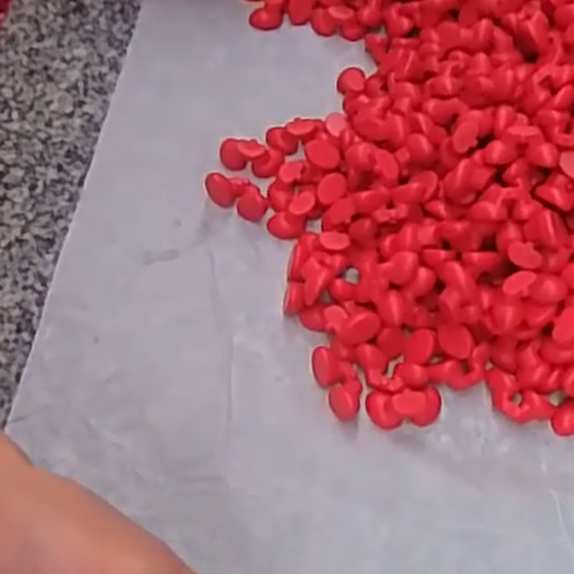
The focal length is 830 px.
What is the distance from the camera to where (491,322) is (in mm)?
349

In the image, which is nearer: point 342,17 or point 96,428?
point 96,428

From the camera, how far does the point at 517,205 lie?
0.346 meters

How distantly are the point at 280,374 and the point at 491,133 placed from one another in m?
0.140

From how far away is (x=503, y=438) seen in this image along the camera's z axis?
350 mm

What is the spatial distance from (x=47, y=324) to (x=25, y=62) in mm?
154

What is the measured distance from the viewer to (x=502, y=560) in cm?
32.1

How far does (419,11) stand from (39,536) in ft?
1.057

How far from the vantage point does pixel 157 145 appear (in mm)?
408

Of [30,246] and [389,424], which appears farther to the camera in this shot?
[30,246]

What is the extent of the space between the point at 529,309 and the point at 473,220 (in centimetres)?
4.4

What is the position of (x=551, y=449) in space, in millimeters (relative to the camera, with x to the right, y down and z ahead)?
(111, 68, 348)

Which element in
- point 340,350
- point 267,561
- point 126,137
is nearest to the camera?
point 267,561

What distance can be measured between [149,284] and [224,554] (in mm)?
121

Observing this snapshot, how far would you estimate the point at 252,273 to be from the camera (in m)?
0.378

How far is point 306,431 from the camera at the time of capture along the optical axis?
1.129 feet

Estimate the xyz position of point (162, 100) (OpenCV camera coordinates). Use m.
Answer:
(-0.063, -0.094, 0.417)

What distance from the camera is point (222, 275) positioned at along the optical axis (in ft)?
1.234

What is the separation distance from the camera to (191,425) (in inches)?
13.24

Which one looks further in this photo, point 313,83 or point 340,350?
point 313,83

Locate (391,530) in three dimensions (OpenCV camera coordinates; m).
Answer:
(0.041, 0.094, 0.325)

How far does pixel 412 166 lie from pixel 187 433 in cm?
15.3

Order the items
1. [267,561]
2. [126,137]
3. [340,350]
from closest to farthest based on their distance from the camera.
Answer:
1. [267,561]
2. [340,350]
3. [126,137]
